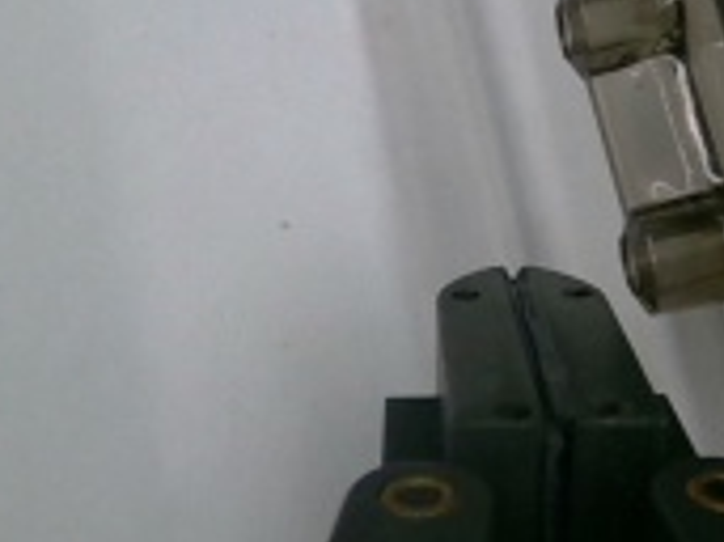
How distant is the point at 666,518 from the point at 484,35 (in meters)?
0.093

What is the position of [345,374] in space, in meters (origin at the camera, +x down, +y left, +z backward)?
(0.015, 0.002, -0.131)

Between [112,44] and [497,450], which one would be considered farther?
[112,44]

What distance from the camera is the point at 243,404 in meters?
0.131

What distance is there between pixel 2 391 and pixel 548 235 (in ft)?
0.266

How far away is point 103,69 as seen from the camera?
143 millimetres

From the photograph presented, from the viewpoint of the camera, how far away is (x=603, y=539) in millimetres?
73

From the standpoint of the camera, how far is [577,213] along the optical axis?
134 mm

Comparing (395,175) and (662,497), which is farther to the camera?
(395,175)

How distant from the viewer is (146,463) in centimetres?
13.1

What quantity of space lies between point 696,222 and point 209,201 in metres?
0.076

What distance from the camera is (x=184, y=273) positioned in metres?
0.136

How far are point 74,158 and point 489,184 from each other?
0.202ft

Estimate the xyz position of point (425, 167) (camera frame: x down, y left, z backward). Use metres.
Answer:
(-0.015, -0.010, -0.136)

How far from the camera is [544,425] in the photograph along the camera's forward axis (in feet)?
0.244

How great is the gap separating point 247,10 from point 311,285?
0.044 m

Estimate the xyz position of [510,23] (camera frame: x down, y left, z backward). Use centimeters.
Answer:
(-3.8, -2.3, -14.0)

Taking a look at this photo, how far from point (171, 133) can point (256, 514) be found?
57mm

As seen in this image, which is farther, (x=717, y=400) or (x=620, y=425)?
(x=717, y=400)

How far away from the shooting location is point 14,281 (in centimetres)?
13.7

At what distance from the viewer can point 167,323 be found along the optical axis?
5.29 inches
